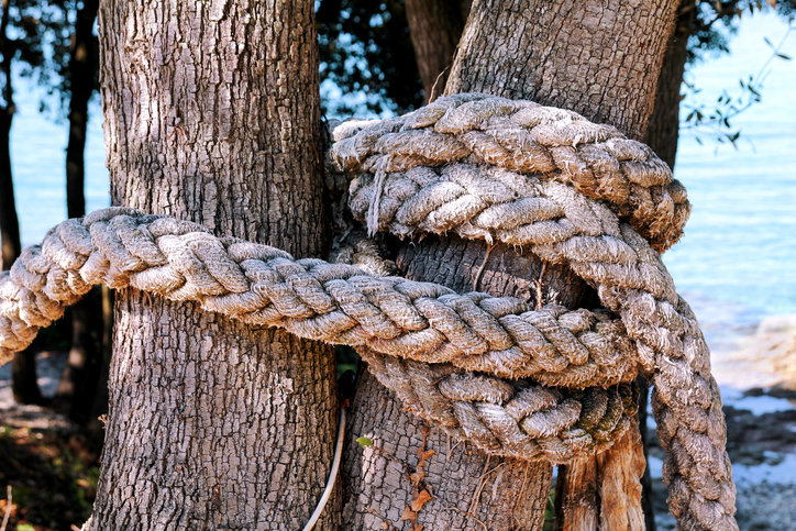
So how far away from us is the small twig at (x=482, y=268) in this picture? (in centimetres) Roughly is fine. 127 cm
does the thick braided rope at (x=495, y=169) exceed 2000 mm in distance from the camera no
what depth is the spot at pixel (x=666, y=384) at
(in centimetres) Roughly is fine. 122 cm
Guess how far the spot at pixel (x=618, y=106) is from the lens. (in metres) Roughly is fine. 1.29 m
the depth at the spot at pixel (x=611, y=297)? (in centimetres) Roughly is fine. 122 cm
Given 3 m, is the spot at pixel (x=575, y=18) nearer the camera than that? yes
